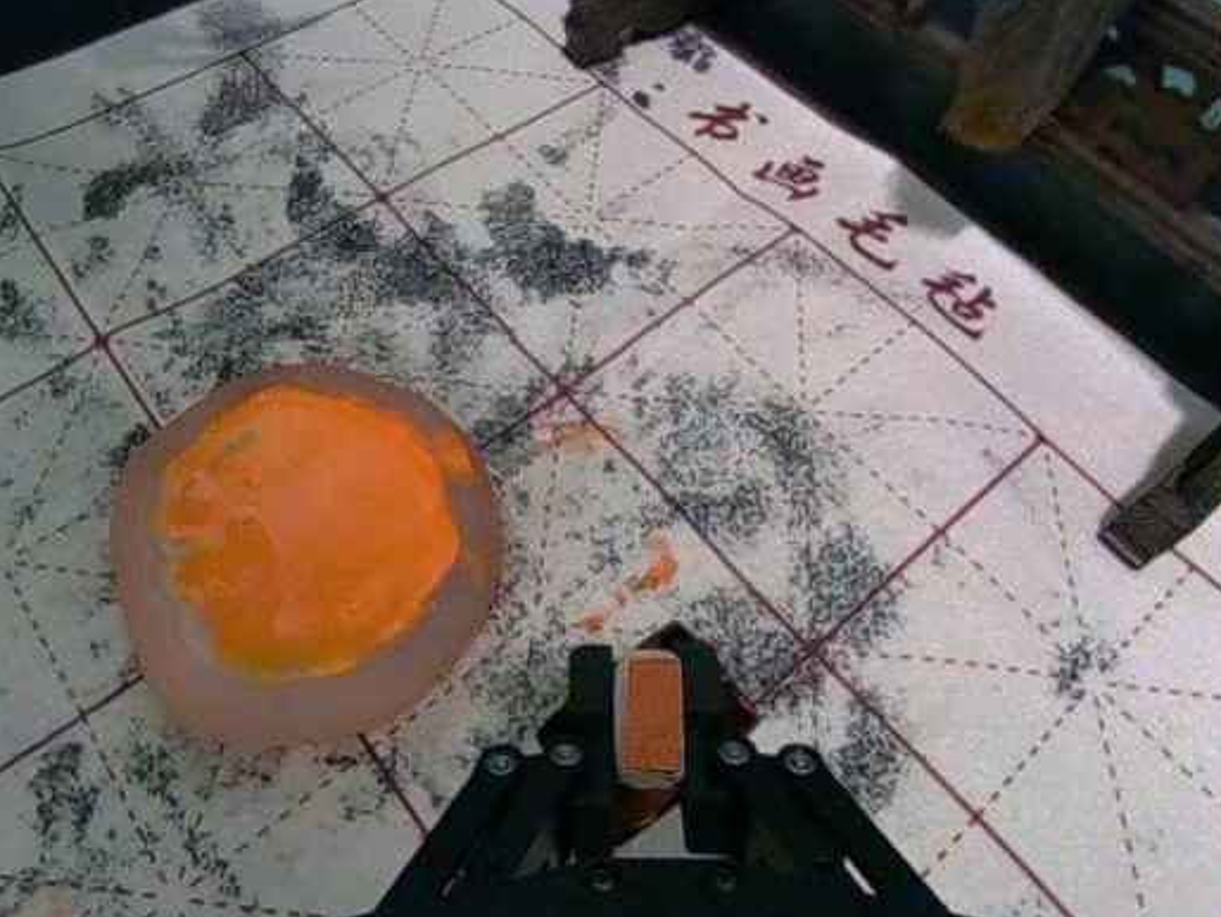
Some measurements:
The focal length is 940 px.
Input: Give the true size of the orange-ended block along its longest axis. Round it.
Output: 2 cm
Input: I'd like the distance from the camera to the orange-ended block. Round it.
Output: 14 cm
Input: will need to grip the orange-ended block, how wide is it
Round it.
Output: 1 cm
